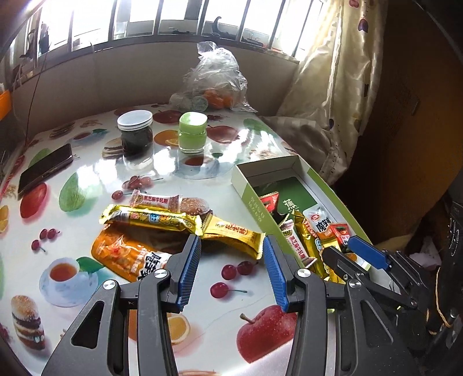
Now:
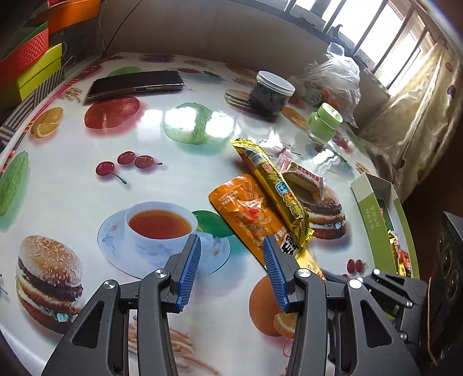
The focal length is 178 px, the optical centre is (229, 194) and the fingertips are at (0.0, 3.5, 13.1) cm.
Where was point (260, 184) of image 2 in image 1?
[119, 226]
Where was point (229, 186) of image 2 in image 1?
[99, 240]
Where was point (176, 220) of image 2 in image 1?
[68, 267]
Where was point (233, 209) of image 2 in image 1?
[105, 255]
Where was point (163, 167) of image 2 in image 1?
[60, 233]
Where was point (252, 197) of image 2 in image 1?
[115, 239]
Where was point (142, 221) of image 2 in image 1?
[55, 272]
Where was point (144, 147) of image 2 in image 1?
[50, 223]
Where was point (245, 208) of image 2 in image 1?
[111, 251]
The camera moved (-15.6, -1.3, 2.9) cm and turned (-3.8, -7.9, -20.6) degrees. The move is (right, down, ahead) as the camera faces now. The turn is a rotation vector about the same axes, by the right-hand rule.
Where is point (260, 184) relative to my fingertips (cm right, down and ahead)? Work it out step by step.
Match in image 1: (119, 226)
Lens distortion: too large to triangulate
Depth: about 18.1 cm
Right of the camera = (x - centre x) * depth / focal length = (260 - 229) * 18.1 / 178 = 3.2 cm
Down from the camera = (y - centre y) * depth / focal length = (184 - 194) * 18.1 / 178 = -1.0 cm
Offset = (right, down, depth) - fingertips = (3.2, -1.0, 18.1) - (0.0, 3.5, 13.1) = (3.2, -4.5, 5.0) cm
Is that point where the fingertips would close? no
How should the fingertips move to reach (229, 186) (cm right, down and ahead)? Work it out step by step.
Match in image 1: (99, 240)
Lens distortion: too large to triangulate
Depth: about 16.8 cm
Right of the camera = (x - centre x) * depth / focal length = (229 - 229) * 16.8 / 178 = 0.0 cm
Down from the camera = (y - centre y) * depth / focal length = (186 - 194) * 16.8 / 178 = -0.8 cm
Offset = (right, down, depth) - fingertips = (0.0, -0.8, 16.8) - (0.0, 3.5, 13.1) = (0.0, -4.3, 3.7) cm
Is that point where the fingertips would close? no
